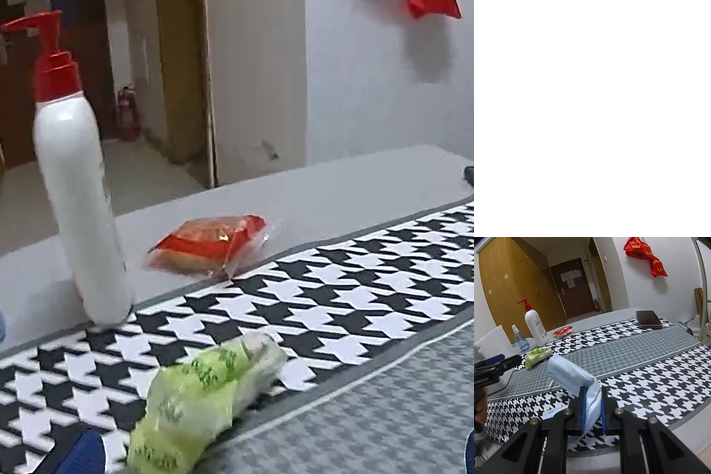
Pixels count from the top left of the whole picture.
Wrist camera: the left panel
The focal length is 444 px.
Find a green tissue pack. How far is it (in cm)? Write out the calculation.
Location: (202, 410)
Edges: (159, 369), (226, 430)
Size in pixels = sqrt((226 - 159)^2 + (430 - 369)^2) = 91 px
Physical size ≈ 3.9 cm
Distance from the camera = focal length * physical size / size in pixels = 444 * 3.9 / 91 = 19.0 cm
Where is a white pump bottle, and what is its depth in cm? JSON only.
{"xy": [80, 201], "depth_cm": 22.4}
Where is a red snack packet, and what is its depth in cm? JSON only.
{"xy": [209, 244], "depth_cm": 31.3}
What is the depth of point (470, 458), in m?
0.103
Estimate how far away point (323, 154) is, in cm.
137.5
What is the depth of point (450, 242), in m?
0.351
